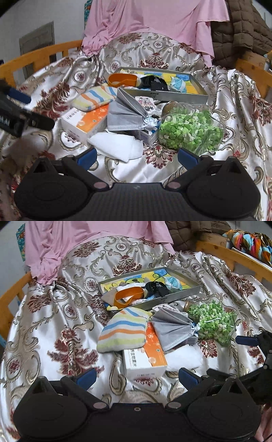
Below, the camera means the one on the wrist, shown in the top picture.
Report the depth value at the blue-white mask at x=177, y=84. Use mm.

394

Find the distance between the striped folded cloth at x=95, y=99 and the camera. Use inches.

10.9

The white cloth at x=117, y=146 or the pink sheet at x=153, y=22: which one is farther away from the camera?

pink sheet

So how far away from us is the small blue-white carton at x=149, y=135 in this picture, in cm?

25.5

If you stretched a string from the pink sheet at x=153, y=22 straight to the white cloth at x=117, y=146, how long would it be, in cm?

104.8

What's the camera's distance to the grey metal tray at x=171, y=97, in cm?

38.2

